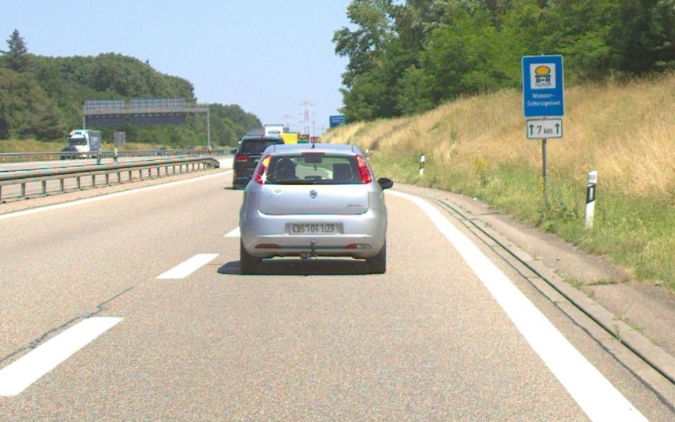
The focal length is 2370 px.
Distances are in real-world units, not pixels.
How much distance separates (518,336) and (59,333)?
353cm

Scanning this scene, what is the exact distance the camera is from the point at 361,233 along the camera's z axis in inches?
992

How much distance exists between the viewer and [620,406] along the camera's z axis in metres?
13.6

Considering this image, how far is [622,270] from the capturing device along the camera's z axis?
2612cm

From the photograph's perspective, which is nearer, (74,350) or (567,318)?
(74,350)

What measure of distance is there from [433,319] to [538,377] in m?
4.51

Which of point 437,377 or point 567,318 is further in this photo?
point 567,318

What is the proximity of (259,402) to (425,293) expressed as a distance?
9.71m

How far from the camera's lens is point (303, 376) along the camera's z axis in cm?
1528

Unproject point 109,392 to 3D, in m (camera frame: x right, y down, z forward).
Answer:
(-1.36, 1.08, 14.21)

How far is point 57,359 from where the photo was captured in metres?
16.3

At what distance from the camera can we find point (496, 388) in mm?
14551

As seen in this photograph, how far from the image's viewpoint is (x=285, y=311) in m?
20.5

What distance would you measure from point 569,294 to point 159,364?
8.10 metres

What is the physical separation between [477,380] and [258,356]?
2.11m

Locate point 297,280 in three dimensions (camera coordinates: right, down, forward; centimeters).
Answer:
(-43, 74, 2510)

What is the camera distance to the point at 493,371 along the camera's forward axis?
15.6 meters

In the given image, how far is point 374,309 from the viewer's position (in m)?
21.1

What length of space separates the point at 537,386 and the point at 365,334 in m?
3.82

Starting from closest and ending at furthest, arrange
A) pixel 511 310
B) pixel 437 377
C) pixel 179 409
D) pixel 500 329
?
pixel 179 409, pixel 437 377, pixel 500 329, pixel 511 310

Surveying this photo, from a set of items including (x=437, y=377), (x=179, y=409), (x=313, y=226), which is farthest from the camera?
(x=313, y=226)

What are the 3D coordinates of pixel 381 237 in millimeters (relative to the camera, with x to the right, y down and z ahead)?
(475, 279, 25307)

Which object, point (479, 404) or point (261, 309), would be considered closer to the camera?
point (479, 404)
